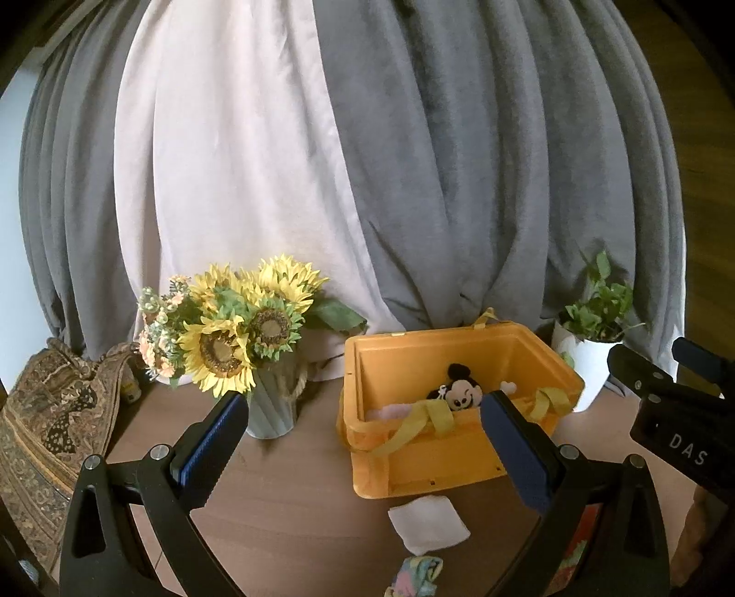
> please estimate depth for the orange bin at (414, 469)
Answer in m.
0.293 metres.
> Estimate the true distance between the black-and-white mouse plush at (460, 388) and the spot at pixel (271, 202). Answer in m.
0.416 metres.
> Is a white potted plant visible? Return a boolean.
True
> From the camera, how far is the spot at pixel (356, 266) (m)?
0.468 metres.
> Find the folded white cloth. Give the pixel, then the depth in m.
(430, 528), 0.247 metres
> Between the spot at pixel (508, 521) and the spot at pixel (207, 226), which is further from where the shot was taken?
The spot at pixel (207, 226).
